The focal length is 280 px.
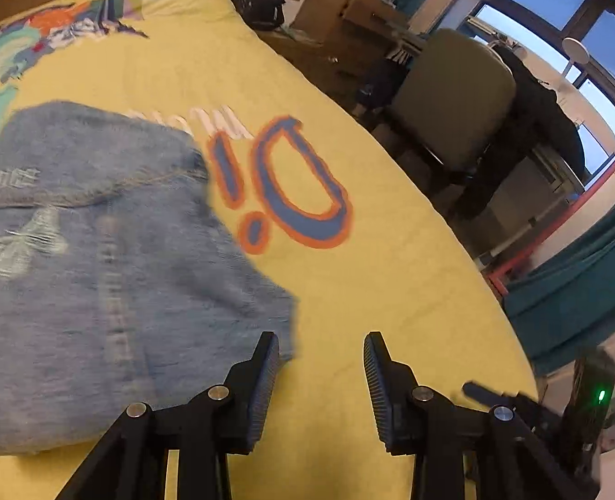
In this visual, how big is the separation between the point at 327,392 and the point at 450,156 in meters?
0.890

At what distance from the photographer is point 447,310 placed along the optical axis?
0.313m

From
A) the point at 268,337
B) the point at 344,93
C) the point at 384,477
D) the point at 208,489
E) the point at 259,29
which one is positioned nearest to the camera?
the point at 208,489

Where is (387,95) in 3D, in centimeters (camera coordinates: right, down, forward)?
(42.8, -86.1, 134.2)

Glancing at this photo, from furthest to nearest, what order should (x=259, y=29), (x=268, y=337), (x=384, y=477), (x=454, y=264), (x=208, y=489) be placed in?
(x=259, y=29), (x=454, y=264), (x=384, y=477), (x=268, y=337), (x=208, y=489)

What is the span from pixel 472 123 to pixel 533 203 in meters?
0.649

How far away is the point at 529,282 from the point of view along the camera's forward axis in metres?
1.233

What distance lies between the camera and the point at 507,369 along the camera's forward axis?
1.032 feet

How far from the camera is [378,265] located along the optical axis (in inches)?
12.07

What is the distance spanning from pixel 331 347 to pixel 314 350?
0.016 m

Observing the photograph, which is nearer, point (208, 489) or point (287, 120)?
point (208, 489)

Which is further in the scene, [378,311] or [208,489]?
[378,311]

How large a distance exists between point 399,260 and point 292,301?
15.3 cm

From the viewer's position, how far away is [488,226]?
1.320 m

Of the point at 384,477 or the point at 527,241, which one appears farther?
the point at 527,241

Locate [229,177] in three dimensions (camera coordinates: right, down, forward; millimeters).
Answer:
(-87, -82, 299)

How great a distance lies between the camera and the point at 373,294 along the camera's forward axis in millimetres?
281

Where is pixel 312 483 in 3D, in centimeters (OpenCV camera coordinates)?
(0.2, 18.6, 16.8)

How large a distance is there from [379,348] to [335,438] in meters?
0.154

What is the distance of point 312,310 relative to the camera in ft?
0.802

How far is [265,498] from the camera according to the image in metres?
0.146

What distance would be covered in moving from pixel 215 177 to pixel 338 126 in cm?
29.0

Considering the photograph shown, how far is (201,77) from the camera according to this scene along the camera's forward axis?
1.415 feet
